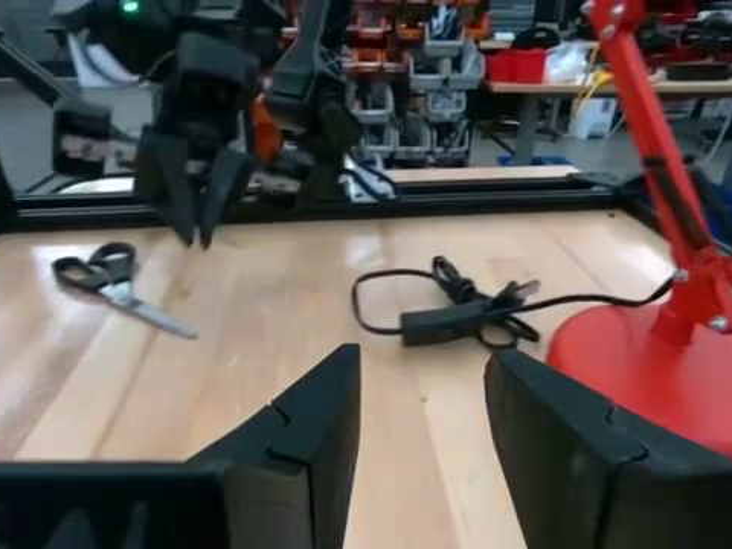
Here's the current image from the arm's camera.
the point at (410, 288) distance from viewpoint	17.0 inches
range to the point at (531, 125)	95.1 inches
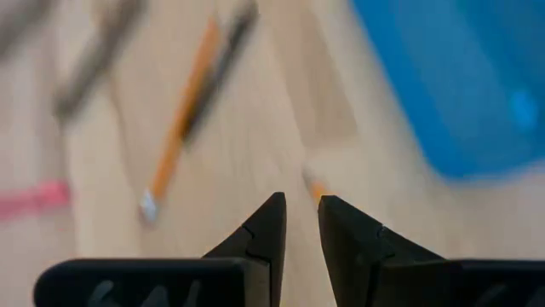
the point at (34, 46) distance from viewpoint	9.5 inches
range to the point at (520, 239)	7.8 inches
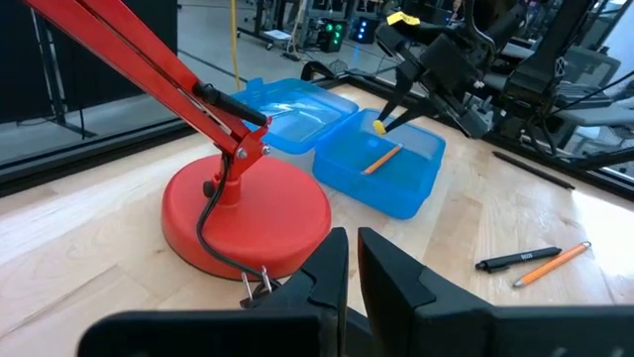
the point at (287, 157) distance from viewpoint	15.8 inches
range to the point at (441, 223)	14.5 inches
